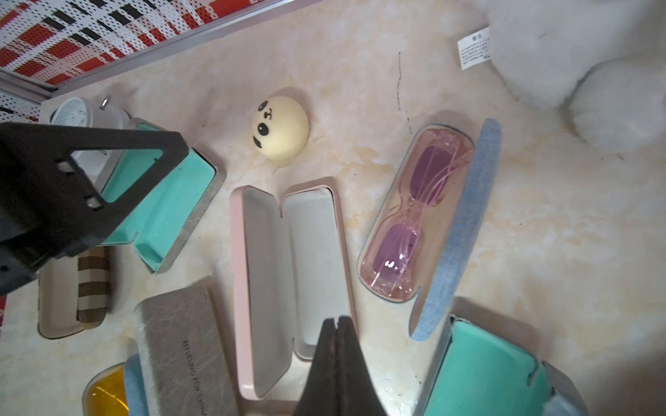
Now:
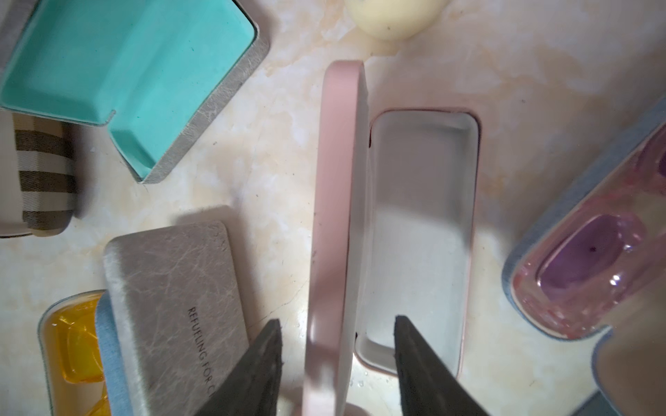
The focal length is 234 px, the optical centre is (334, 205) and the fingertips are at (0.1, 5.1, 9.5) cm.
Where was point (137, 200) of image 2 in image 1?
[151, 288]
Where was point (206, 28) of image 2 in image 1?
[189, 173]
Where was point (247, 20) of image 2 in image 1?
[210, 166]
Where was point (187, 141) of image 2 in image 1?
[182, 240]
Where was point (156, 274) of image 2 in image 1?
[163, 320]
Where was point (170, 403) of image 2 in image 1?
[171, 401]
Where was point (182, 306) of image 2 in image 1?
[178, 339]
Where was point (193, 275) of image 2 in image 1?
[185, 319]
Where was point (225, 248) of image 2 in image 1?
[207, 302]
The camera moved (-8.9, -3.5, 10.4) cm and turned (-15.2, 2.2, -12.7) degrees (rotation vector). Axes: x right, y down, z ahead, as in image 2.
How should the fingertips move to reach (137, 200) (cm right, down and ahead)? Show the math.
Match in image 1: (151, 288)
Lens distortion: small, but non-square pixels can throw off triangulation
Depth by eye ≈ 23.7 cm
Right of the camera ≈ -20.1 cm
Down from the camera ≈ -0.4 cm
From the fingertips = (right, down, depth) - fingertips = (-20.1, -0.4, 23.7) - (0.1, 5.1, 9.5) = (-20.2, -5.5, 14.2) cm
Is that point where the fingertips would close? no
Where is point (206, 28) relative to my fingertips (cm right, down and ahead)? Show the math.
Match in image 1: (189, 173)
Lens distortion: small, but non-square pixels can throw off triangulation
Depth by eye ≈ 19.9 cm
Right of the camera ≈ -11.0 cm
Down from the camera ≈ -14.1 cm
From the fingertips = (right, down, depth) - fingertips = (-11.0, -14.1, 19.9) - (0.1, 5.1, 9.5) = (-11.1, -19.2, 10.4) cm
Is that point where the fingertips would close? no
